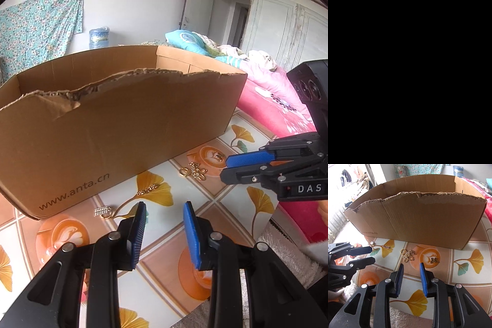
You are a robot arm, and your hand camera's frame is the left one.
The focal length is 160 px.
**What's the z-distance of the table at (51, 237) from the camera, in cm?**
10.5 centimetres

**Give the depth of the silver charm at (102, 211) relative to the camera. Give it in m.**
0.133 metres

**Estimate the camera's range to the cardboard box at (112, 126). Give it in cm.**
10.5 centimetres

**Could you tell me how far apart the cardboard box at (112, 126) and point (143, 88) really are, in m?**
0.035 metres

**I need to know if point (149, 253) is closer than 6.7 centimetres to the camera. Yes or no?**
no

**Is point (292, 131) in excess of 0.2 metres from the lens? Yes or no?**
yes

